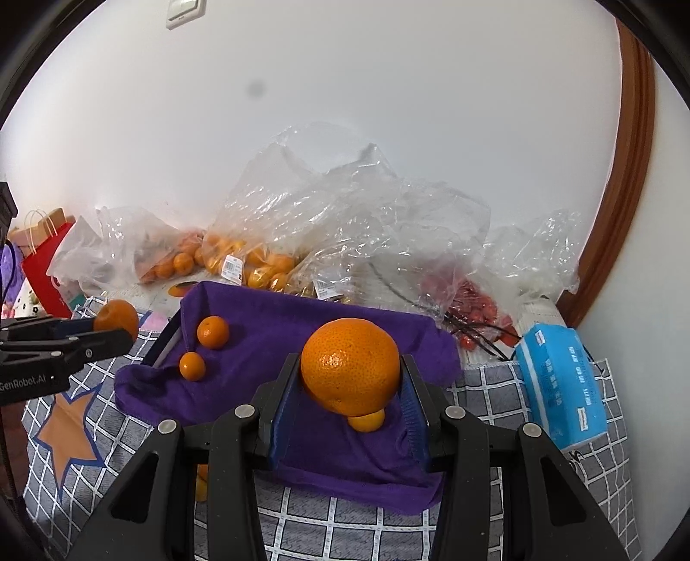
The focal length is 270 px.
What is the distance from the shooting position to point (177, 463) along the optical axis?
4.9cm

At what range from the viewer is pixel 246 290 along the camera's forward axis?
33.5 cm

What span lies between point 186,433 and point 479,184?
43.7cm

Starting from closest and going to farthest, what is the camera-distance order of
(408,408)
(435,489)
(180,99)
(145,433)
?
(408,408)
(435,489)
(145,433)
(180,99)

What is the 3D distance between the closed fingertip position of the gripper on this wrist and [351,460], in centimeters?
14.2

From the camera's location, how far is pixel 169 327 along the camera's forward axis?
0.280 metres

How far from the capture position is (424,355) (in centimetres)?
28.1

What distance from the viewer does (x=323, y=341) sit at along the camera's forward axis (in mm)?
102

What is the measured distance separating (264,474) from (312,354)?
0.166 meters

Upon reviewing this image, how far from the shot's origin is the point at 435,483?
6.53 inches

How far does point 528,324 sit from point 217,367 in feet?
1.451

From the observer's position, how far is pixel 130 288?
1.216 ft

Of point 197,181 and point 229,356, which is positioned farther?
point 197,181

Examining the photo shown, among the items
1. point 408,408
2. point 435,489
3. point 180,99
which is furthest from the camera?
point 180,99

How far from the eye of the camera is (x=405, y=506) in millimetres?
166

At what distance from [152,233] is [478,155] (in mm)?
516

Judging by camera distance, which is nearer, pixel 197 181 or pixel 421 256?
pixel 421 256

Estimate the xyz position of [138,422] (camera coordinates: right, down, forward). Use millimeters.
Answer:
(-241, 147, 203)

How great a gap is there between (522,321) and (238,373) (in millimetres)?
404

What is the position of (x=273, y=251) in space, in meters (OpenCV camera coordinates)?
(-0.115, -0.064, 0.390)

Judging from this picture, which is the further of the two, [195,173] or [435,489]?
[195,173]

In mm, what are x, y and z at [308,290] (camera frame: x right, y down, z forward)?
(-54, -4, 351)

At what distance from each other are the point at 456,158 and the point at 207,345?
42.3 cm

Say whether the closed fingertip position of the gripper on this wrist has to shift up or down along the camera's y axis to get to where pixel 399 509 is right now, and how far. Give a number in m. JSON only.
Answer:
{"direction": "down", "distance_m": 0.148}

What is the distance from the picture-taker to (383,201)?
0.269m

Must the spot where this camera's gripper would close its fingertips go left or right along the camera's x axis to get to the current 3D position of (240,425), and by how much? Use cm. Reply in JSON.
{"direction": "left", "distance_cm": 3.4}

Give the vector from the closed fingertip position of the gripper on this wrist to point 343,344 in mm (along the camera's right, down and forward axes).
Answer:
(-3, -18, -31)
